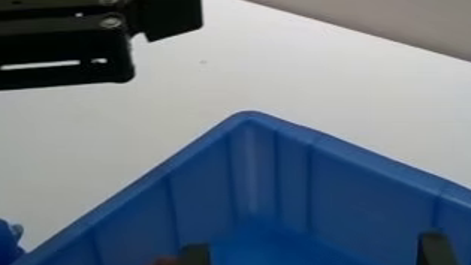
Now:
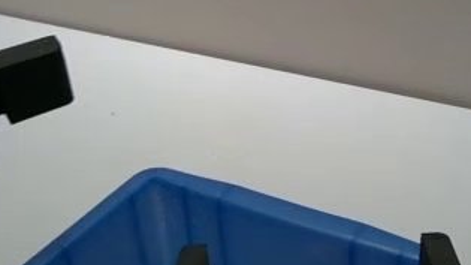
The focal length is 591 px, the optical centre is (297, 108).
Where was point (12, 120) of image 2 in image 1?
[150, 39]
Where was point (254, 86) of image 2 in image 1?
[341, 46]
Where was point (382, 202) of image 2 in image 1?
[462, 168]
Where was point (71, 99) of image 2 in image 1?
[200, 25]
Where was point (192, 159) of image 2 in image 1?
[277, 110]
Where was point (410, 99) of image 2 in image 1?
out of view
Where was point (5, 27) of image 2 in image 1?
out of view
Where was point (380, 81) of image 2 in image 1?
[468, 51]
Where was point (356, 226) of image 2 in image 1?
[442, 182]
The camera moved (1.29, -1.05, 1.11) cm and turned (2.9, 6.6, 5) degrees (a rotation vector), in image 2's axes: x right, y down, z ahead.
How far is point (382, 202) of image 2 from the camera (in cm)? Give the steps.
Match in image 1: (462, 168)
Lens distortion: small
With the camera's turn undone = (462, 168) rotated by (-2.9, -6.6, -5) degrees = (397, 185)
Disparity in y = 185 - 202 = -17 px
Pixels from centre = 185 - 108 = 77 px
Depth = (focal length * move down - pixels from centre * move ahead) / disparity = (591 * (-1.05) - 77 * 1.11) / (-17) = (-620.55 - 85.47) / (-17) = -706.02 / (-17) = 41.5 cm
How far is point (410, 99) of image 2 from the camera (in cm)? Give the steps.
Match in image 1: out of view, so can't triangulate
Depth ≈ 54.1 cm
